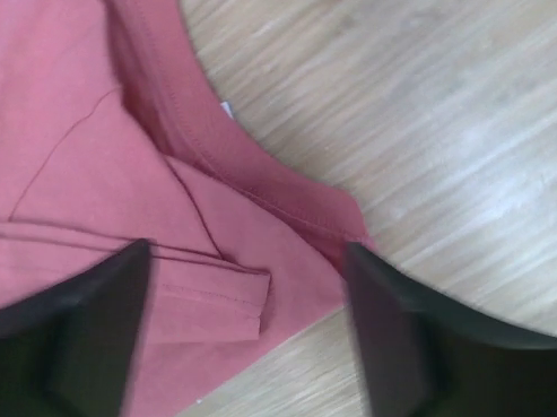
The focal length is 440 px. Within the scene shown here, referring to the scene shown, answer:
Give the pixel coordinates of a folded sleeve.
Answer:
[217,286]

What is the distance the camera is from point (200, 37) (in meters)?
0.215

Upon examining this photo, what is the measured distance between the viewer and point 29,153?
240 mm

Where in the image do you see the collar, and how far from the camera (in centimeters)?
(231, 162), 21.4 centimeters

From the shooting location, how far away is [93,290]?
95mm

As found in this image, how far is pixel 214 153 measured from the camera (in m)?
0.214

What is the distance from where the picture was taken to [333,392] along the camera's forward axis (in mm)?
224

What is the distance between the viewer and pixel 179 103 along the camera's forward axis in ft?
0.708

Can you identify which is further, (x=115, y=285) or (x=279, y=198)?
(x=279, y=198)

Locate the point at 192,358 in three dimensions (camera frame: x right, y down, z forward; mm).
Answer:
(-46, 81, 236)

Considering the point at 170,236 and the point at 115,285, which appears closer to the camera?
the point at 115,285

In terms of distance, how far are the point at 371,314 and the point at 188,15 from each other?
0.171m

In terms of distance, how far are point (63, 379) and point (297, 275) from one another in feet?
0.463

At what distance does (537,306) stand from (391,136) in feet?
0.325

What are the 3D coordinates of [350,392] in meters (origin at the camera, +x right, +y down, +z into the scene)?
(0.036, 0.091, 0.223)

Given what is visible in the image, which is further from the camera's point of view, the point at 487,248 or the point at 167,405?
the point at 167,405

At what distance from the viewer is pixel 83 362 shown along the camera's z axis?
0.089 meters

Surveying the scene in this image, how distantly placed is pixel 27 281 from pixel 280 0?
0.208 metres

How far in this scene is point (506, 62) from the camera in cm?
19.2
